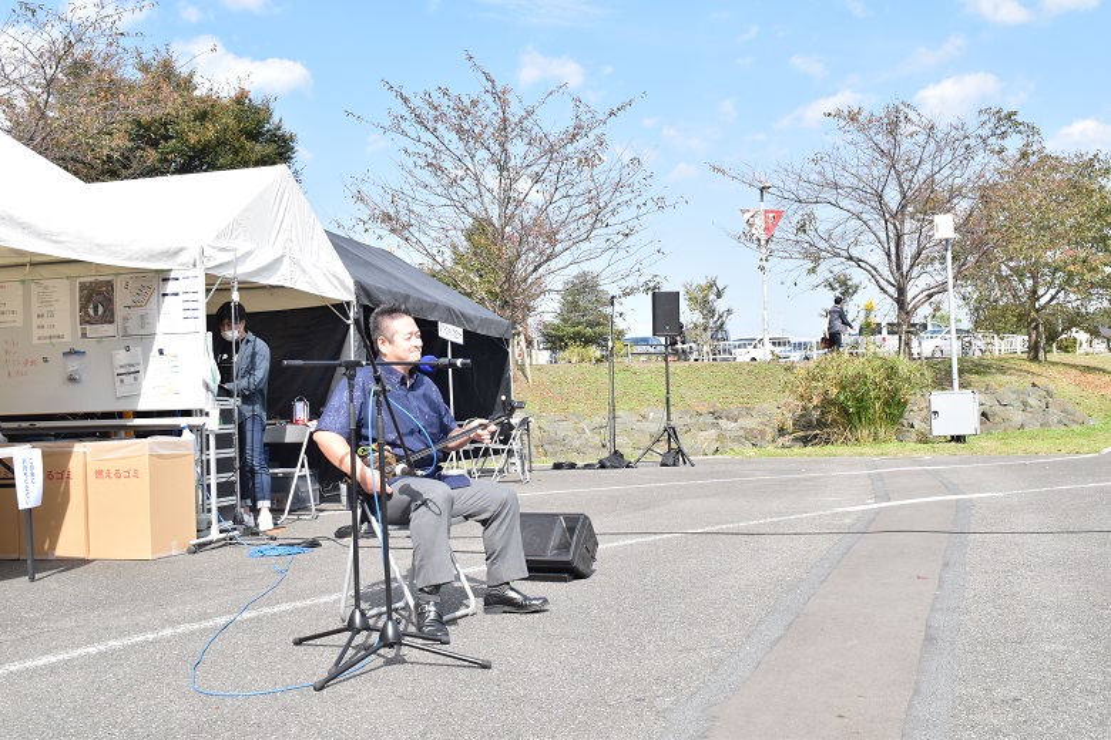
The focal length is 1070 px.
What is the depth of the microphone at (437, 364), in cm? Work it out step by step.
Edge pixels: (417, 365), (471, 365)
Actual size across the line of sight ≈ 23.5 cm
Size in pixels = 471 - 417 = 54 px
Distance from the camera = focal length · actual size / size in pixels = 1070 · 23.5 / 54 = 465.6 cm
